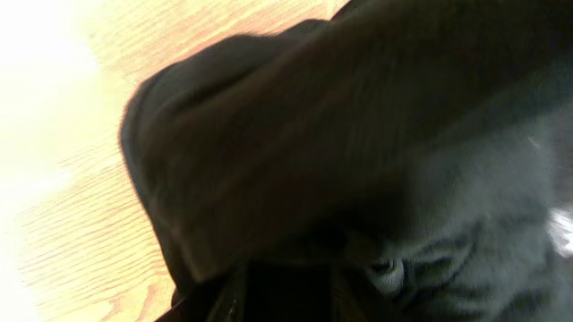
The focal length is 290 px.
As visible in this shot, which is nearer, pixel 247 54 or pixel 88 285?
pixel 247 54

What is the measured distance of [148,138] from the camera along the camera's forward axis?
19.0cm

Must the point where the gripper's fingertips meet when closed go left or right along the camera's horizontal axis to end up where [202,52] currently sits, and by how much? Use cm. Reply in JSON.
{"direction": "left", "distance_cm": 5.4}

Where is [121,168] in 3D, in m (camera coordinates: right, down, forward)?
(-0.120, 0.005, 0.209)

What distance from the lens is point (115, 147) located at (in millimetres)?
208

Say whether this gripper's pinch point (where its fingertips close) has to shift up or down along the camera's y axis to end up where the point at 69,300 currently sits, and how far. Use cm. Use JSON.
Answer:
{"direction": "down", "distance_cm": 7.9}

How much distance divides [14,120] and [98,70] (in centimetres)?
8.2

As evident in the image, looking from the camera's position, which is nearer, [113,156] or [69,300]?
[113,156]

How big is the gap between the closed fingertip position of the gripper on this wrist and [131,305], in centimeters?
19.6

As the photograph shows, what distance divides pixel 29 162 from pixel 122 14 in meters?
0.135

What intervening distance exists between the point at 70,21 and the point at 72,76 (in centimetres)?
3.6

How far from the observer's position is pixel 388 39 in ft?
0.524

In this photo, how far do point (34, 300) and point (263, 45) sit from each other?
278 millimetres

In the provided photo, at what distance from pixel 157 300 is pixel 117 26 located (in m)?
0.201

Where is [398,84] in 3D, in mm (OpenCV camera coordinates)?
(61, -42, 159)

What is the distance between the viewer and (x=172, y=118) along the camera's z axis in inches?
7.26

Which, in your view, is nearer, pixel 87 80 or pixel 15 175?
pixel 87 80

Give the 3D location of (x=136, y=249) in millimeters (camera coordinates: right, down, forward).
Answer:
(-114, 66, 218)

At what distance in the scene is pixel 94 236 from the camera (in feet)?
0.728

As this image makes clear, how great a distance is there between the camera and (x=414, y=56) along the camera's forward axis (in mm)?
158

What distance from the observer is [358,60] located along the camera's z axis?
0.162 metres

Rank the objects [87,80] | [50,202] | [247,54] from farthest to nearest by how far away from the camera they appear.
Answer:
[50,202], [87,80], [247,54]

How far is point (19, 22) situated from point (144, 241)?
0.179m

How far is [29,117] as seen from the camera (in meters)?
0.214

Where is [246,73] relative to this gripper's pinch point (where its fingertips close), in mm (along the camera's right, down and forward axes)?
(-24, -88, 85)

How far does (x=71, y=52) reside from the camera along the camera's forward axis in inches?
7.93

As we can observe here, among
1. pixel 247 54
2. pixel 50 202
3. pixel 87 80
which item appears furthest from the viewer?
pixel 50 202
